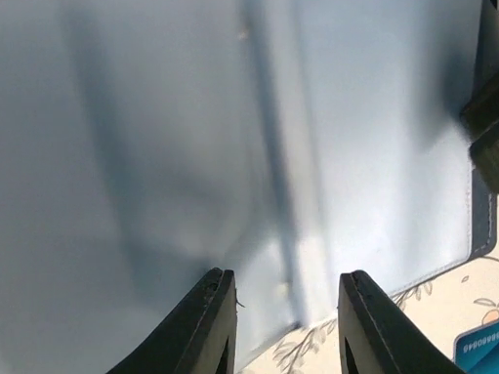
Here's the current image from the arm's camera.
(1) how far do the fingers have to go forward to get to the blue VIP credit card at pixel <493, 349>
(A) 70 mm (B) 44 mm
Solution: (B)
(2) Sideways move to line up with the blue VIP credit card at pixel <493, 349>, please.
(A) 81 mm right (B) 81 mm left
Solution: (A)
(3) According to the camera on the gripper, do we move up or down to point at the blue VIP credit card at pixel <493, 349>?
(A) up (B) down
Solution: (B)
